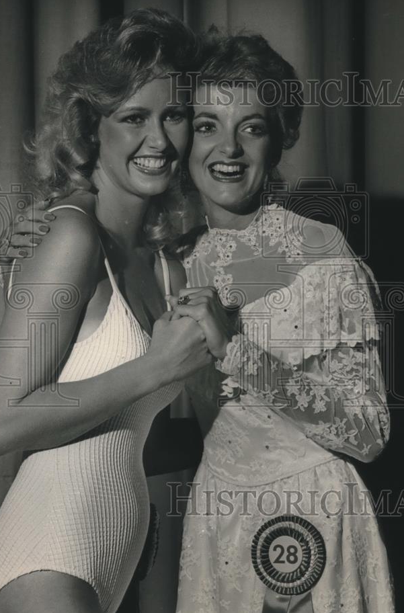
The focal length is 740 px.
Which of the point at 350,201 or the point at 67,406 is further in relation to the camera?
the point at 350,201

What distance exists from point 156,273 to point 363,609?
0.84 meters

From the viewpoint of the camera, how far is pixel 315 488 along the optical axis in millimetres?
1593

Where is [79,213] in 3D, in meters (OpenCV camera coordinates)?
(-0.24, -0.18, 1.43)

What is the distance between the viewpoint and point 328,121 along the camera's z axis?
1.61 metres

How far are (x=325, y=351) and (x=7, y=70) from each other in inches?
35.1

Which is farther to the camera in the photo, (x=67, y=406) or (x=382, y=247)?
(x=382, y=247)

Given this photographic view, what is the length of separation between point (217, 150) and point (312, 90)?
26 cm

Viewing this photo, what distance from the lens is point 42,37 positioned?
154 cm

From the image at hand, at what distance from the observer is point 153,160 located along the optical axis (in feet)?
4.99

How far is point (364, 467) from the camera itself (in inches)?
64.0

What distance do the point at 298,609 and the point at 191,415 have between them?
1.54 feet

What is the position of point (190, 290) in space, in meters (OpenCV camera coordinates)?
(-0.02, -0.03, 1.54)

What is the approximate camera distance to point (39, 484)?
1404 mm

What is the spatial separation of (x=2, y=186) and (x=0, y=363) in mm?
381

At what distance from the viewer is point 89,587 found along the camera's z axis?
1.36 meters

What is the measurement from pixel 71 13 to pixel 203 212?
0.50m

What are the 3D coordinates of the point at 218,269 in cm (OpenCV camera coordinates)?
(4, -8, 159)

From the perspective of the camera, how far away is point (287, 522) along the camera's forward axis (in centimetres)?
159

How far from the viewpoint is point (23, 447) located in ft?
4.65
